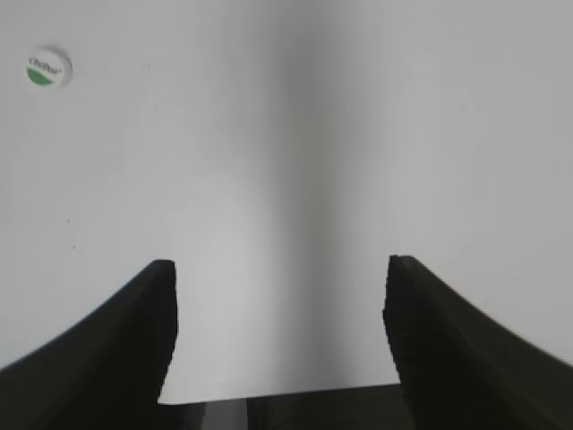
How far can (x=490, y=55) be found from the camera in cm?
34.5

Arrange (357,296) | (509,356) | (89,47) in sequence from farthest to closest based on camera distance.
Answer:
(357,296) > (89,47) > (509,356)

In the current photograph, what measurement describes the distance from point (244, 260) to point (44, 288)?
15.9cm

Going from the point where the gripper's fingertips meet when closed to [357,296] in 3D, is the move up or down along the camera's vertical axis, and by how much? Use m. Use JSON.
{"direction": "down", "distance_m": 0.056}

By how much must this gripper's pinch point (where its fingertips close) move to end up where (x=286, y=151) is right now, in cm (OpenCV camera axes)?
(0.0, -6.2, 22.4)

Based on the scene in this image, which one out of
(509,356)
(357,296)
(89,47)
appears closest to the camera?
(509,356)

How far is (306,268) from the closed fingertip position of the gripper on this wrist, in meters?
0.242

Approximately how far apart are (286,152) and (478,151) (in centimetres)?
15.5

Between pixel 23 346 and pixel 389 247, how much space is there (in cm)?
30.6

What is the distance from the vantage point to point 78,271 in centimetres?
34.9

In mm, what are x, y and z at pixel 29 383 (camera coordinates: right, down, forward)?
(-39, 28, 67)

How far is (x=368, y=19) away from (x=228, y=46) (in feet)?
0.353

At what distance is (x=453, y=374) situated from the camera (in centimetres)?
8.0

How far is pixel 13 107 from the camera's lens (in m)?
0.328

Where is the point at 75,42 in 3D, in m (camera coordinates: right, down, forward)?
(-0.156, -0.114, 0.325)

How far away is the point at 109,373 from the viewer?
0.253ft

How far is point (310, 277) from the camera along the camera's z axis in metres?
0.362

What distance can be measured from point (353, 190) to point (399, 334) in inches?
9.77

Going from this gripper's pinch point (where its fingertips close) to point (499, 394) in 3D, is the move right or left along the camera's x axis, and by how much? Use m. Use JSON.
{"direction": "right", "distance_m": 0.031}

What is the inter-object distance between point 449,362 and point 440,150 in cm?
29.5

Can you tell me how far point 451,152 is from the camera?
35.4 centimetres

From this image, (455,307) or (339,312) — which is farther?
(339,312)

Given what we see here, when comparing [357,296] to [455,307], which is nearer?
[455,307]

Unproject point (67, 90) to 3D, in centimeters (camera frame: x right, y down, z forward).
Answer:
(-16.4, -8.0, 32.9)

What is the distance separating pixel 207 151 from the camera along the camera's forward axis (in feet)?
1.122

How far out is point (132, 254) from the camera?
0.350 metres

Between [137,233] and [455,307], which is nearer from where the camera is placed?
[455,307]
